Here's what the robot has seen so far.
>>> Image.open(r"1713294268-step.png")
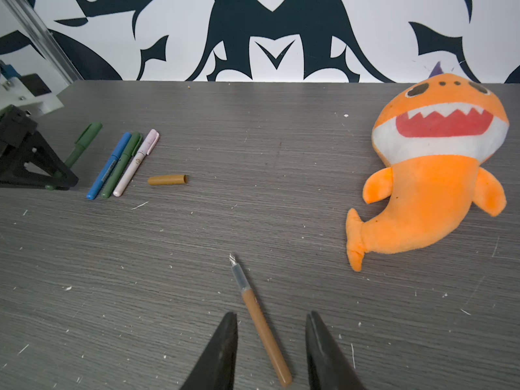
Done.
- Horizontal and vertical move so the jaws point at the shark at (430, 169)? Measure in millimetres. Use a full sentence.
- Before approaching the shark at (430, 169), the arm must first move 157 millimeters to the right and 14 millimeters up.
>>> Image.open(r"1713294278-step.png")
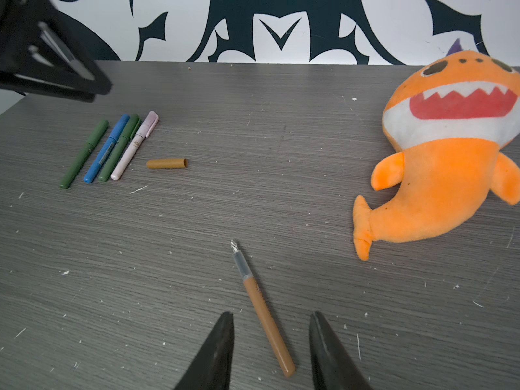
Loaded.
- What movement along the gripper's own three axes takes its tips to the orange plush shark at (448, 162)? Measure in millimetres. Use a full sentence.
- Expressed in the hand's own frame, the displacement to the orange plush shark at (448, 162) is 161 millimeters to the right, 26 millimeters up and 126 millimeters forward.
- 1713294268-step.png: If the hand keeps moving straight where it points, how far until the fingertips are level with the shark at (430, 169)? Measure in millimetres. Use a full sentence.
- Along where the gripper points, the separation between its tips and the shark at (430, 169) is 139 millimeters.
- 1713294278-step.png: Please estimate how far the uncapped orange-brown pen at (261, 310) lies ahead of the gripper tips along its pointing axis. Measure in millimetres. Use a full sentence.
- Ignoring sideways offset, the uncapped orange-brown pen at (261, 310) is ahead of the fingertips along the tool axis by 72 millimeters.
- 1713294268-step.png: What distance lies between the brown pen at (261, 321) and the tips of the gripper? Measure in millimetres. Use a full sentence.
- The brown pen at (261, 321) sits 126 millimeters from the gripper's fingertips.
